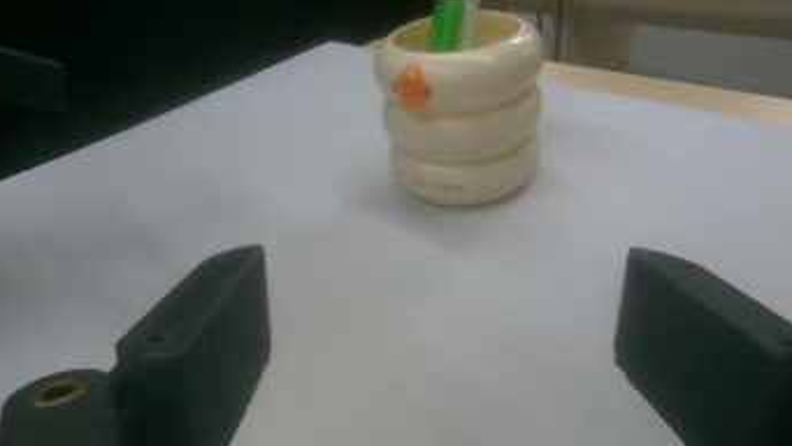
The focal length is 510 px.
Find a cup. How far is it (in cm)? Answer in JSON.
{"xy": [461, 114], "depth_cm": 28.6}
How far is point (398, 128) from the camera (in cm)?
31.1
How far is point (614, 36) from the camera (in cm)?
194.4
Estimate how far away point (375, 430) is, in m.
0.21
